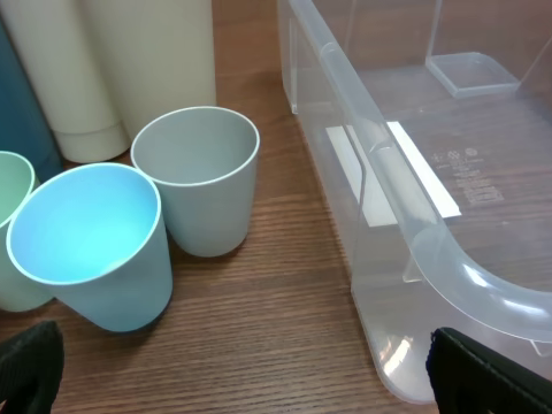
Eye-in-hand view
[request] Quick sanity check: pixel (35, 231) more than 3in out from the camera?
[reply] yes
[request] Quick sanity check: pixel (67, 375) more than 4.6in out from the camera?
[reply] yes
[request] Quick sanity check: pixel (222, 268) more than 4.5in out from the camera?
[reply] yes
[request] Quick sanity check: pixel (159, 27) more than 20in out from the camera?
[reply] no
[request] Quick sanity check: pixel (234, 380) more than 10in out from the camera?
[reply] no
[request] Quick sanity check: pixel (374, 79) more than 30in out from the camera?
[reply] no
